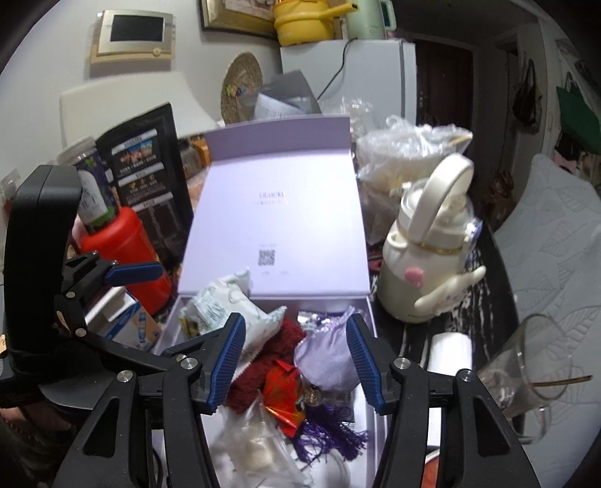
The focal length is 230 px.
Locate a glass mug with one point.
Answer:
(538, 375)

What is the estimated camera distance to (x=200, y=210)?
0.303 meters

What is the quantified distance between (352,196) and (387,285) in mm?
119

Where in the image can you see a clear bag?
(256, 446)

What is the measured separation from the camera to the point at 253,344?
0.603ft

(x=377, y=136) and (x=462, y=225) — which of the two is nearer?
(x=462, y=225)

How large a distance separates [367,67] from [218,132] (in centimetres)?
66.0

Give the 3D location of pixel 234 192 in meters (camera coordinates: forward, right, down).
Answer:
(0.307, -0.085, -0.089)

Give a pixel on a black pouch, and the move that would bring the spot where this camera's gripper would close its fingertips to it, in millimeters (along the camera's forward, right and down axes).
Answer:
[149,176], offset (155, -221, -156)

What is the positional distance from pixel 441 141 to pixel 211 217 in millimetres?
340

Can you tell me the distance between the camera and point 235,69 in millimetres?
397

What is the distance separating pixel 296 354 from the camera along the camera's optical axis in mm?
187

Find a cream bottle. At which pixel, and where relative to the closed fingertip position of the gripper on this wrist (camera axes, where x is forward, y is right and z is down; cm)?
(431, 247), offset (5.7, 12.4, -4.4)

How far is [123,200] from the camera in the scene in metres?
0.284

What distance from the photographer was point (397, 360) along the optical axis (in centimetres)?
7.7

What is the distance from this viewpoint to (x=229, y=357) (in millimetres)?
90

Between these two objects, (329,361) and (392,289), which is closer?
(329,361)

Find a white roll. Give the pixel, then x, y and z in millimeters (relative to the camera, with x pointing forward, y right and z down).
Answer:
(451,352), at (193, 168, 104)

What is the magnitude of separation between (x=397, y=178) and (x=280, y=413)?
304mm

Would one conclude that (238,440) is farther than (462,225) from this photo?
No

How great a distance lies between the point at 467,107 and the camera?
6.900 feet

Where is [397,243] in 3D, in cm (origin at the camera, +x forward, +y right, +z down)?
(20.7, 9.8, -1.2)

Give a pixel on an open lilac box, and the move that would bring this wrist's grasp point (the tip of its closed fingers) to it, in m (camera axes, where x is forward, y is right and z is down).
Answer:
(365,306), offset (0.101, 0.071, 0.016)
